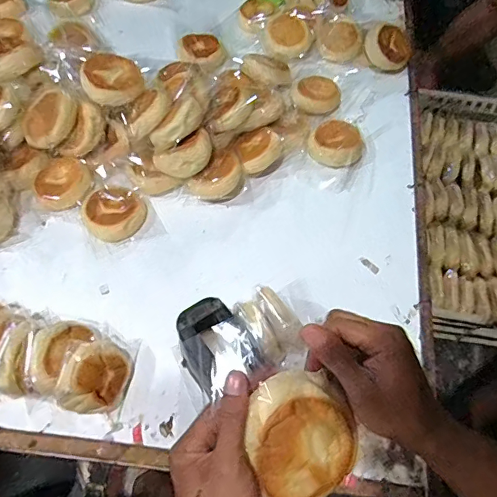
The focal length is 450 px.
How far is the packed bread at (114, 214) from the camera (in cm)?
73.4
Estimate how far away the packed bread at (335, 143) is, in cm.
81.6
